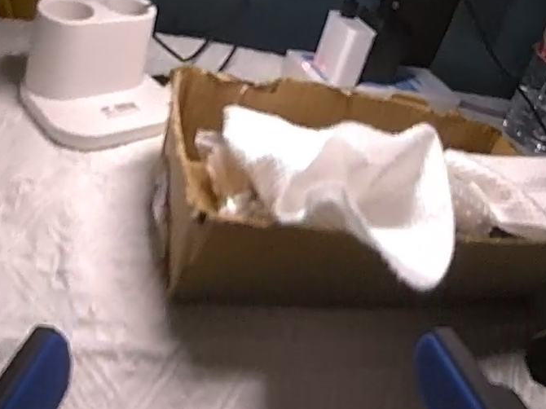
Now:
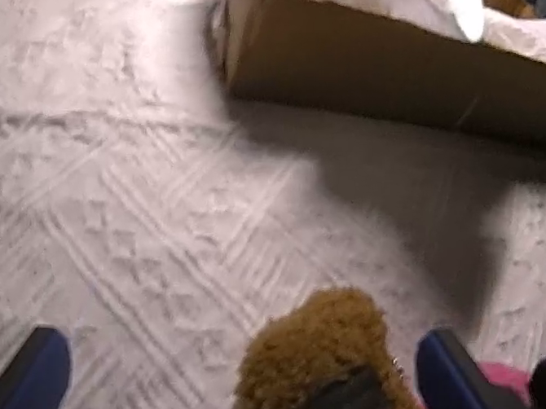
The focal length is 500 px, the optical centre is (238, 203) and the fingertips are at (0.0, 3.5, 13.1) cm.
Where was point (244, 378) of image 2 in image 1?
out of view
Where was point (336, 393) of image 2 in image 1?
out of view
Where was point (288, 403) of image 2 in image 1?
out of view
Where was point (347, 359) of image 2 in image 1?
out of view
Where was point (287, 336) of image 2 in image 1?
out of view
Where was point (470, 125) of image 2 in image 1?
[434, 298]
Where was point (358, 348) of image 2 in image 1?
out of view
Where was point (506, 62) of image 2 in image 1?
[476, 251]
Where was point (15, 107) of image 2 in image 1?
out of view
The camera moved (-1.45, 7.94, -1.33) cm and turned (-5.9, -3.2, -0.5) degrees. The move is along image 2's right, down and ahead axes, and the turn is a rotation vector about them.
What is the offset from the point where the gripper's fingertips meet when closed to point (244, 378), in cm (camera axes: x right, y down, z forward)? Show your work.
Same point in image 1: out of view, so can't triangulate
Estimated depth ≈ 13.2 cm
Right of the camera ≈ 0.2 cm
Down from the camera ≈ 4.8 cm
Offset = (right, down, depth) - fingertips = (0.2, 4.8, 13.2) - (0.0, 3.5, 13.1) = (0.2, 1.3, 0.1) cm
Between the fingers? maybe
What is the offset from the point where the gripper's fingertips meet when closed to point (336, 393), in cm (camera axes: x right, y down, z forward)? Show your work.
Same point in image 1: out of view, so can't triangulate
Estimated depth ≈ 12.4 cm
Right of the camera ≈ 2.6 cm
Down from the camera ≈ 5.0 cm
Offset = (right, down, depth) - fingertips = (2.6, 5.0, 12.4) - (0.0, 3.5, 13.1) = (2.6, 1.5, -0.7) cm
Between the fingers? maybe
